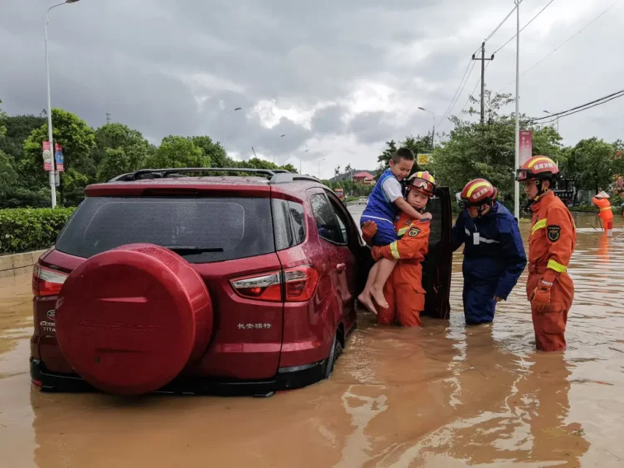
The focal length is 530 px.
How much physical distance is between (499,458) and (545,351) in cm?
224

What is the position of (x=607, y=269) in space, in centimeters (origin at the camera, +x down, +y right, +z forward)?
(68, 558, 990)

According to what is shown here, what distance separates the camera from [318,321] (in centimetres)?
328

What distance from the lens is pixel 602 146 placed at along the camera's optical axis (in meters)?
46.9

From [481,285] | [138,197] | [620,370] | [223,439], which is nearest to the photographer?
[223,439]

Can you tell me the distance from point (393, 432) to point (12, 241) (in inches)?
395

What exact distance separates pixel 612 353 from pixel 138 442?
3.95m

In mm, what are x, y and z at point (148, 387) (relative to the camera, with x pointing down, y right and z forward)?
(825, -875, 2861)

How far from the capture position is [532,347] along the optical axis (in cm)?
475

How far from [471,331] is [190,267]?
3.39 meters

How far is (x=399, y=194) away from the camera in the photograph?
521cm

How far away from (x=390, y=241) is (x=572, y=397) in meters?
2.14

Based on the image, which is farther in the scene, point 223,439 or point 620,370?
point 620,370

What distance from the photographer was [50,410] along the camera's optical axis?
311cm

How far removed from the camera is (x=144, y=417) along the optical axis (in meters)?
2.98

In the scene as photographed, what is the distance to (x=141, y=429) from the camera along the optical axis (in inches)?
112

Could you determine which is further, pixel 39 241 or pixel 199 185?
pixel 39 241

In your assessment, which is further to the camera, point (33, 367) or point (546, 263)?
point (546, 263)

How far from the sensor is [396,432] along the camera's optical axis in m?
2.91

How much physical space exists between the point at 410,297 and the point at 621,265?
7.34 metres

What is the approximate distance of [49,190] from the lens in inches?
2049

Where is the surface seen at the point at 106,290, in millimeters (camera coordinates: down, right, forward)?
(295, -1073, 2793)

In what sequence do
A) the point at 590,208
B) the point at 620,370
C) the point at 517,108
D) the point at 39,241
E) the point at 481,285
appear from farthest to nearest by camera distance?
the point at 590,208 > the point at 517,108 > the point at 39,241 > the point at 481,285 > the point at 620,370
